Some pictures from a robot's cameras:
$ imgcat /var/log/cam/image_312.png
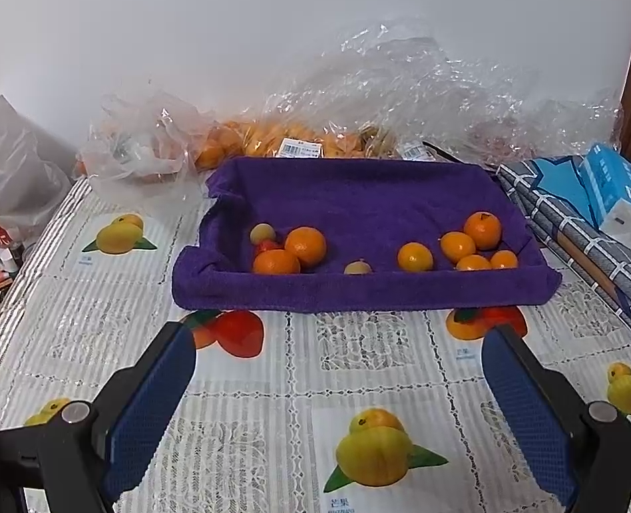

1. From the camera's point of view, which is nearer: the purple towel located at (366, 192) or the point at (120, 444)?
point at (120, 444)
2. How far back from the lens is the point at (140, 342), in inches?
12.9
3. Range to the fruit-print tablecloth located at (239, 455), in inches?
10.2
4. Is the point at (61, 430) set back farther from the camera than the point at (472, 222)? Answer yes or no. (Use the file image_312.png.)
No
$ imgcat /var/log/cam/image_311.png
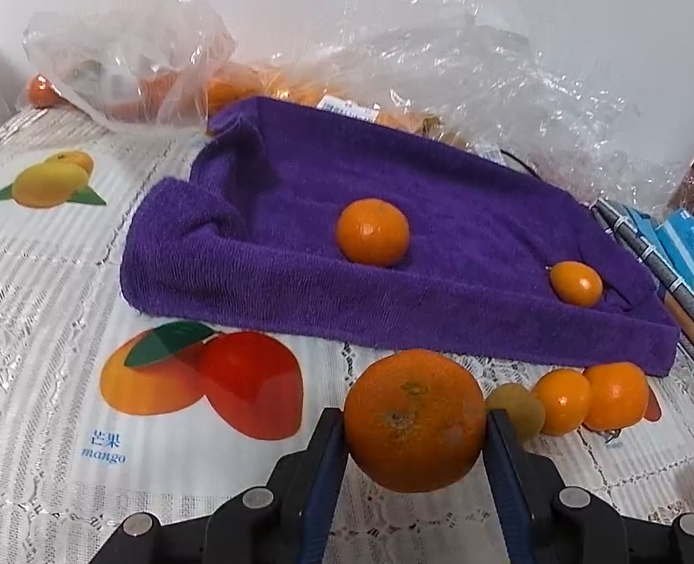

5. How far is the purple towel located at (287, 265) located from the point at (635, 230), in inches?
13.8
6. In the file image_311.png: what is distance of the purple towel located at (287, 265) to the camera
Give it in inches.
6.3
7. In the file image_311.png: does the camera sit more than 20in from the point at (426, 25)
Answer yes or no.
No
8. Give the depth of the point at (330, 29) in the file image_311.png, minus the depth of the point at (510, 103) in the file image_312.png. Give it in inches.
-6.6
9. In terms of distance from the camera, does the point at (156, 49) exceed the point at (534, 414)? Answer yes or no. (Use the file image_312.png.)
Yes
